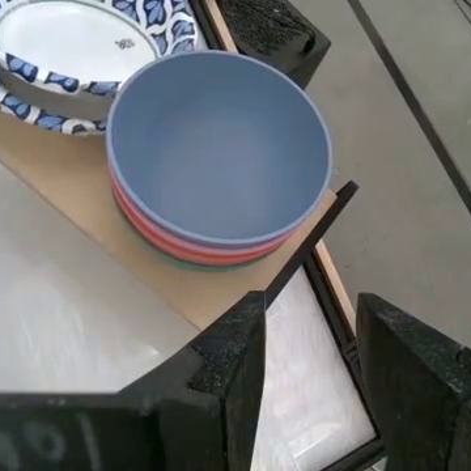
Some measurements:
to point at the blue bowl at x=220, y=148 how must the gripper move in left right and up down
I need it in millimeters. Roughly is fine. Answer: 54 mm left / 5 mm up.
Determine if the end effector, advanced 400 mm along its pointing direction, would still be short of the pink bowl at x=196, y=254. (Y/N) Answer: N.
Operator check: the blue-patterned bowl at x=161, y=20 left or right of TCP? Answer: Left.
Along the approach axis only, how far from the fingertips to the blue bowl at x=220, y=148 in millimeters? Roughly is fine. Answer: About 239 mm.
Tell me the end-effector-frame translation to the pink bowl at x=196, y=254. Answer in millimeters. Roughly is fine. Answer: 62 mm left / 50 mm down / 156 mm forward.
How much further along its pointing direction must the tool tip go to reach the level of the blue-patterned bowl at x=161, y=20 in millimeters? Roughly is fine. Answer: About 329 mm.
